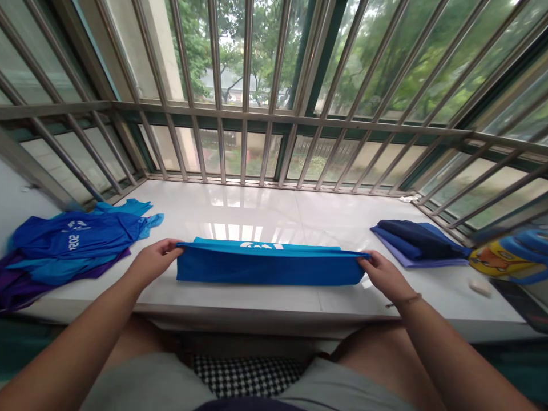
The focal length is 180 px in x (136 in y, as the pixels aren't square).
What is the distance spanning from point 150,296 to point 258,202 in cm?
76.1

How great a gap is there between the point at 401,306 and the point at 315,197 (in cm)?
68.5

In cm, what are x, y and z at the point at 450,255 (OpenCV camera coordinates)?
(60.3, 22.7, 66.3)

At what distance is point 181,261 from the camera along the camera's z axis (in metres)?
0.44

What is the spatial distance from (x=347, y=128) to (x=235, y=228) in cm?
107.8

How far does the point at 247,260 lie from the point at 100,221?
0.56 m

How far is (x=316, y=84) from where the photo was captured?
63.1 cm

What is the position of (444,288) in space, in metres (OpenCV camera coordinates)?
(0.515, 0.332, 0.591)

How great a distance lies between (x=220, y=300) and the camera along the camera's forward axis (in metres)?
0.45

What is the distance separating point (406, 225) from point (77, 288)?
1.03 metres

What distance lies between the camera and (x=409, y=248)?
63.3 centimetres

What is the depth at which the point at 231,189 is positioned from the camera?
970 millimetres

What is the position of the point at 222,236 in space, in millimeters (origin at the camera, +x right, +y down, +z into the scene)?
(-438, 344, 1486)

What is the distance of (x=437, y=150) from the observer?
34.07 inches

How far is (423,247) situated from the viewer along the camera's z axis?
642 mm

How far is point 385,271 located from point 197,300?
0.46 metres

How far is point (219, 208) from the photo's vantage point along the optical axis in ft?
3.73

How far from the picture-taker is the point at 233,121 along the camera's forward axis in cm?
71.6

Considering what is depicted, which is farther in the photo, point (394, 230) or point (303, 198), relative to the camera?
point (303, 198)
